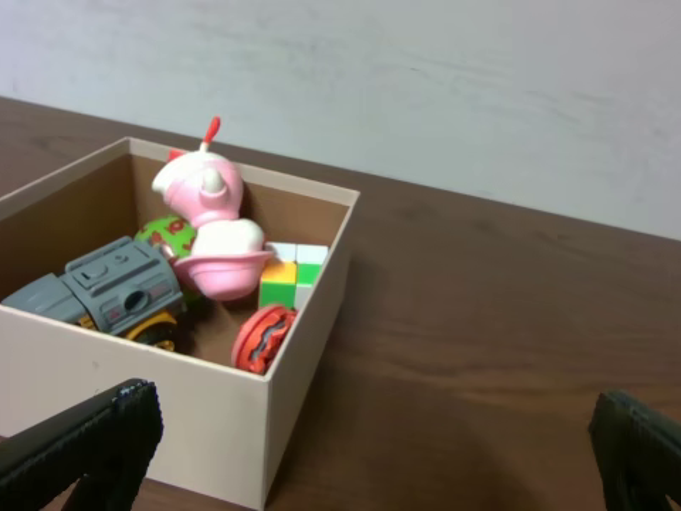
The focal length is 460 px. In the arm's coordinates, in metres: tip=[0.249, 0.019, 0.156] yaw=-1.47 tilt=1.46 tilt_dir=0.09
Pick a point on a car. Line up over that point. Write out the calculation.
Car: at (114, 288)
Where the gripper would land: below the image
Offset right in the image ≈ -0.131 m
Offset up in the image ≈ 0.138 m
Image right, in the arm's axes = (cos(yaw), sin(yaw)) = (cos(-1.47), sin(-1.47)) = (0.101, -0.995)
Image up, in the arm's axes = (-sin(yaw), cos(yaw)) = (0.995, 0.101)
Move = offset right × image right + offset up × image up = -0.131 × (0.101, -0.995) + 0.138 × (0.995, 0.101) = (0.124, 0.144) m
Goal = tip + move = (0.249, 0.019) + (0.124, 0.144) = (0.373, 0.163) m
Length of the move = √(0.124² + 0.144²) = 0.190 m
Already lined up (within 0.02 m)? 0.190 ≥ 0.02, so no
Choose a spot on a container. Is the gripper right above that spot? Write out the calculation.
Container: at (91, 354)
Where the gripper would land: below the image
Offset right in the image ≈ -0.109 m
Offset up in the image ≈ 0.076 m
Image right, in the arm's axes = (cos(yaw), sin(yaw)) = (cos(-1.47), sin(-1.47)) = (0.101, -0.995)
Image up, in the arm's axes = (-sin(yaw), cos(yaw)) = (0.995, 0.101)
Move = offset right × image right + offset up × image up = -0.109 × (0.101, -0.995) + 0.076 × (0.995, 0.101) = (0.065, 0.116) m
Goal = tip + move = (0.249, 0.019) + (0.065, 0.116) = (0.314, 0.135) m
Length of the move = √(0.065² + 0.116²) = 0.133 m
Lined up (within 0.02 m)? 0.133 ≥ 0.02, so no
